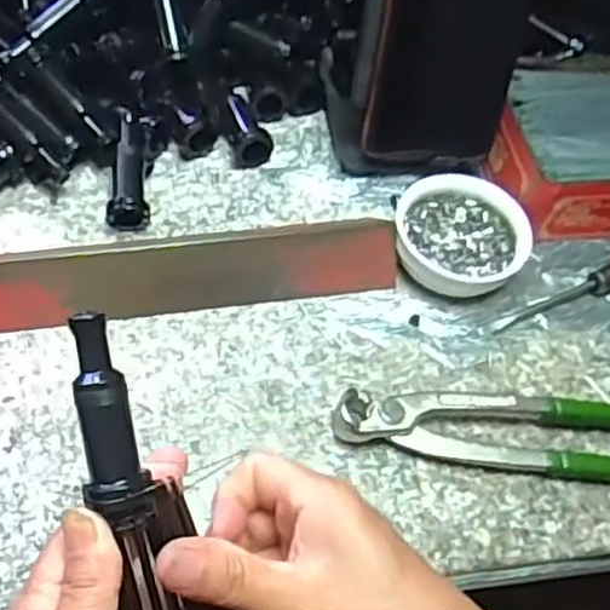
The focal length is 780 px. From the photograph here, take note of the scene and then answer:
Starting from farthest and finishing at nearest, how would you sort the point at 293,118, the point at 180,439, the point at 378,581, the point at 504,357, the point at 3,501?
1. the point at 293,118
2. the point at 504,357
3. the point at 180,439
4. the point at 3,501
5. the point at 378,581

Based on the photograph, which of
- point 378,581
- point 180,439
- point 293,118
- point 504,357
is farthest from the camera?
point 293,118

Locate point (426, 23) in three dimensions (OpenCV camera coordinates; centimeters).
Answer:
(6.4, -15.1, 45.3)

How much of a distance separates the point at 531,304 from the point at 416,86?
0.14 m

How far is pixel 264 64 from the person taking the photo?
49.9cm

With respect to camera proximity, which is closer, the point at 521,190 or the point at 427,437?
the point at 427,437

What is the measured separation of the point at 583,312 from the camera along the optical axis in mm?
457

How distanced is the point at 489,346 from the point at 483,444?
0.203 feet

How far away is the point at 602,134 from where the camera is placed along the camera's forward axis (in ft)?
1.60

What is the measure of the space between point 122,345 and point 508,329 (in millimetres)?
210

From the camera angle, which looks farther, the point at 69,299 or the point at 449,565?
the point at 69,299

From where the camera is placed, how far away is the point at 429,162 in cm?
48.1

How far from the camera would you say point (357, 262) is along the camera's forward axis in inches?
17.40

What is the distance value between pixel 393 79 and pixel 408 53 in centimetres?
1.5

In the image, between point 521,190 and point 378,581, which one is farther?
point 521,190

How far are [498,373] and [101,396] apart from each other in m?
0.24

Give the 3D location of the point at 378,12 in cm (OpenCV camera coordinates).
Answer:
(3.7, -15.4, 44.0)

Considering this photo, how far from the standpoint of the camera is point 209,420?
378mm

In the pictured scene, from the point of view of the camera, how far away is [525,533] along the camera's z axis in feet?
1.22

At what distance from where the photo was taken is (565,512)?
382 mm

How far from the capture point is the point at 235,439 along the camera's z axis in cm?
37.4

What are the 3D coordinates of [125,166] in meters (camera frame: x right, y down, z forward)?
(-0.100, -0.076, 0.432)

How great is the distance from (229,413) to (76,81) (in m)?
0.22
